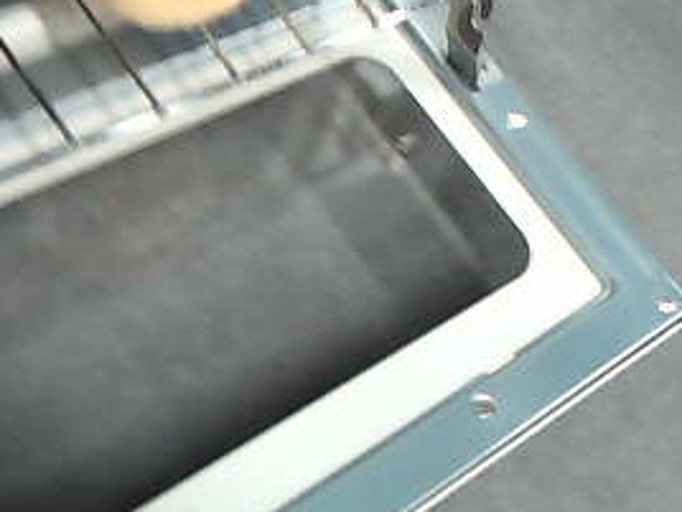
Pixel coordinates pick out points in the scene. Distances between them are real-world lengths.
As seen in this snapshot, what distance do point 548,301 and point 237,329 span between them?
9.3 centimetres

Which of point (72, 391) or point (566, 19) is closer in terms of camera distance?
point (72, 391)

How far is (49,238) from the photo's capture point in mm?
351

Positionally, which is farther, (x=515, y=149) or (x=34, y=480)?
(x=515, y=149)

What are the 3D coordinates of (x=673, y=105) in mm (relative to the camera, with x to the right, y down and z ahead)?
(130, -59, 453)

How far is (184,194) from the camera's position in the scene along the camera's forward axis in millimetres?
371

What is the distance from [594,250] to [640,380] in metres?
0.06

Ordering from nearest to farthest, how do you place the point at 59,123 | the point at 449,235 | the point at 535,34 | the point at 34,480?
the point at 34,480 < the point at 59,123 < the point at 449,235 < the point at 535,34

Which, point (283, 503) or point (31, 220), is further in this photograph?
point (31, 220)

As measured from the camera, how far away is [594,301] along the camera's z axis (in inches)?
13.53

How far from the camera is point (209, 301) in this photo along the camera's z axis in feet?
1.16

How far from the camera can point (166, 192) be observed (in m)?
0.37

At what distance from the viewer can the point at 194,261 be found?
1.181 ft

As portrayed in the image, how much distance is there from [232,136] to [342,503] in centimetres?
14.6

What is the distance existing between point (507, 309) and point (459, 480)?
59mm

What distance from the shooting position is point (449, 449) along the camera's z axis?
0.998 ft

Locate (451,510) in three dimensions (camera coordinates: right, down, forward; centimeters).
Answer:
(3.3, 7.7, 34.1)

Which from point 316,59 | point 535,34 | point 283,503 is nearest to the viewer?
point 283,503

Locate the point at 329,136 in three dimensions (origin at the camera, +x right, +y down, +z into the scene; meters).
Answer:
(-0.003, -0.040, 0.399)

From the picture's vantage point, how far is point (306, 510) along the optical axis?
0.29 metres

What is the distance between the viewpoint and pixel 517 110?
37.4 cm

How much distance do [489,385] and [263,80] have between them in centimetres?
11.5

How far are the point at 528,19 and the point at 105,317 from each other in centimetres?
20.9
